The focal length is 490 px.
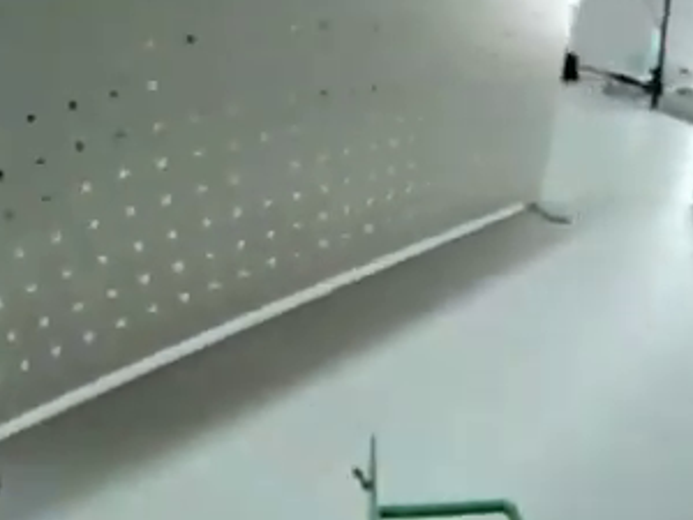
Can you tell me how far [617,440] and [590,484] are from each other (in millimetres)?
49

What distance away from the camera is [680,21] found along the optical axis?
3.731 metres

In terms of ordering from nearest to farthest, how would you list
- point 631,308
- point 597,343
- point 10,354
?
1. point 10,354
2. point 597,343
3. point 631,308

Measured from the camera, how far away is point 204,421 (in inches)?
12.00

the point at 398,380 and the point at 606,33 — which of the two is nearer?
the point at 398,380

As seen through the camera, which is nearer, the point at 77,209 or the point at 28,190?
the point at 28,190

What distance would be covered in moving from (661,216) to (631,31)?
4.521 metres

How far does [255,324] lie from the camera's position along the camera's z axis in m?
0.398

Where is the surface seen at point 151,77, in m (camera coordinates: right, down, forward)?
(-0.117, -0.113, 0.267)

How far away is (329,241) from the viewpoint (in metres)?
0.420

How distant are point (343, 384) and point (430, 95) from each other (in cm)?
26.6

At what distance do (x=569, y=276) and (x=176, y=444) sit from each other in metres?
0.404

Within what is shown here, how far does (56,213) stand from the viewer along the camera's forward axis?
10.24 inches

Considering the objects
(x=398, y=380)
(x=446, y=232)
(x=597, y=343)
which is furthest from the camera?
(x=446, y=232)

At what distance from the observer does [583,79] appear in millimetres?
2155

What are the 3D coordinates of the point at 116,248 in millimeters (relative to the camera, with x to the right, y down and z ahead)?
(-150, -11, 297)

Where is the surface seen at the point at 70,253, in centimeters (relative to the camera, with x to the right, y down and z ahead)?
(-17.4, -0.9, 27.6)

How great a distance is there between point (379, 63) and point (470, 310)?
223mm

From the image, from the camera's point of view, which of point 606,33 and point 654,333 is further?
point 606,33

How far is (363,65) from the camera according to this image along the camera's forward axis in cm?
36.6

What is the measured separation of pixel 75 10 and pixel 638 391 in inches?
18.21

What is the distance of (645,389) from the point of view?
32.8 cm

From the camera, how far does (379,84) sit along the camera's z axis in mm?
384
